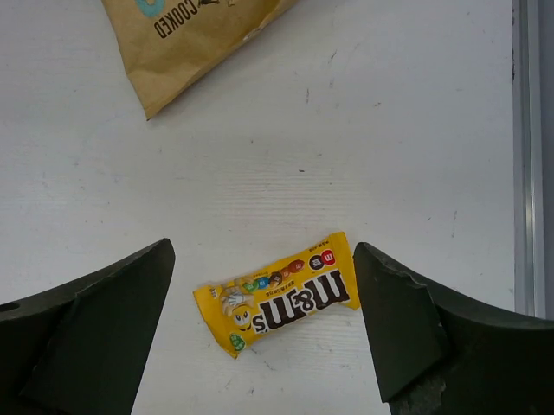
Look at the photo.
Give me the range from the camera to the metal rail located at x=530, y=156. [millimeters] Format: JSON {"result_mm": 308}
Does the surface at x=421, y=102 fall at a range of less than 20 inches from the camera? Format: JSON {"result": true}
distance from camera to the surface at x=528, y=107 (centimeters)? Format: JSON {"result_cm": 31.2}
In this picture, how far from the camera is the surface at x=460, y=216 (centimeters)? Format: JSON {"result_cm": 29.9}
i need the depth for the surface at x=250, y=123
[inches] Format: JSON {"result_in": 12.0}
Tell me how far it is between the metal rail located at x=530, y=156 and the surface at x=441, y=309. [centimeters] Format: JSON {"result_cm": 31.0}
